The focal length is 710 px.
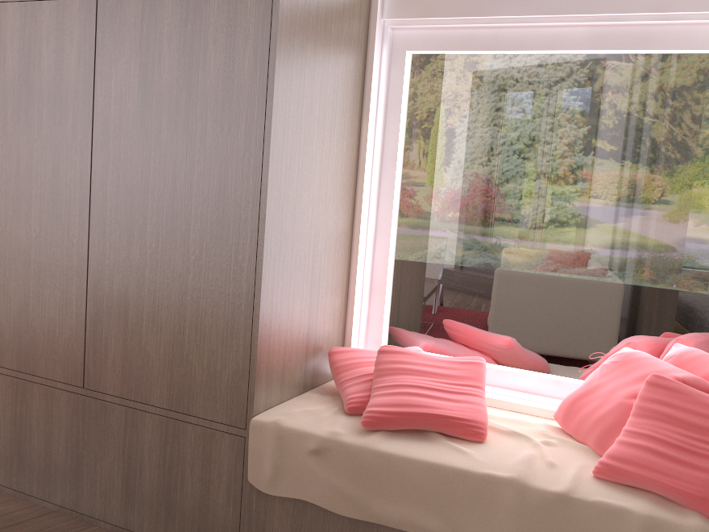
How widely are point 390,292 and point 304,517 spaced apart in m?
0.94

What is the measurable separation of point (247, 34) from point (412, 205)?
911 millimetres

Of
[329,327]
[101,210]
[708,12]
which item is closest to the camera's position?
[708,12]

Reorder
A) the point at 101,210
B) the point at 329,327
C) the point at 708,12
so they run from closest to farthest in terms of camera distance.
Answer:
1. the point at 708,12
2. the point at 101,210
3. the point at 329,327

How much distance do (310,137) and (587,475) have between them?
51.7 inches

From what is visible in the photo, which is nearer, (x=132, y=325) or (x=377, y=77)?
(x=132, y=325)

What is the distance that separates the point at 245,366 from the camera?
2.21m

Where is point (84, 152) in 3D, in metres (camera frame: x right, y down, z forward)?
(-0.91, -0.38, 2.44)

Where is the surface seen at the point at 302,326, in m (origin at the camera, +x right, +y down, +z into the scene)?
(-0.18, 0.20, 2.42)

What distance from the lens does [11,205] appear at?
261 cm

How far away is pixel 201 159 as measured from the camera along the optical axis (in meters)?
2.23

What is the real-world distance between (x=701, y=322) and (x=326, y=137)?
4.50 ft

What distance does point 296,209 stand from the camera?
7.53 ft

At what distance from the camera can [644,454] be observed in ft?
6.04

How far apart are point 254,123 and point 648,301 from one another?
1400 millimetres

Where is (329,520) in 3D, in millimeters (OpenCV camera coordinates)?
(-72, 752, 2113)

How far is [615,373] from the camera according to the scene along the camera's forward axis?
86.1 inches

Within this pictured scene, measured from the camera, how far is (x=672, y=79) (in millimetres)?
2278

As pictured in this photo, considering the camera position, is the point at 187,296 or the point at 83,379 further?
the point at 83,379

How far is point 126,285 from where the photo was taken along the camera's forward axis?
7.86 ft

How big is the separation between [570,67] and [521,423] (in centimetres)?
121

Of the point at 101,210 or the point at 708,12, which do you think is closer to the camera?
the point at 708,12

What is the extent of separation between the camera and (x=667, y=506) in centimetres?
175
